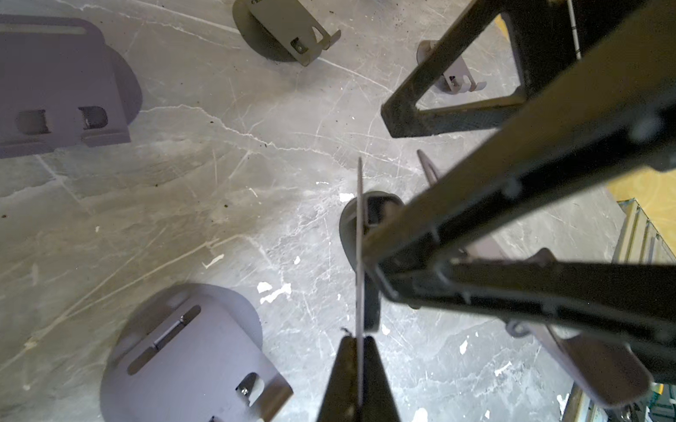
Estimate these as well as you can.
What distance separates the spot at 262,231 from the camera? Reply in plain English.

The distance from the camera to the spot at 262,231 is 228 mm.

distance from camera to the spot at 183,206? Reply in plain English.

Seen from the camera, the spot at 183,206 lies at a depth of 210 mm.

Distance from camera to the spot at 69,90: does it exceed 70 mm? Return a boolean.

true

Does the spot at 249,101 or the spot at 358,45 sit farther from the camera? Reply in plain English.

Of the spot at 249,101 and the spot at 358,45, the one farther from the camera is the spot at 358,45.

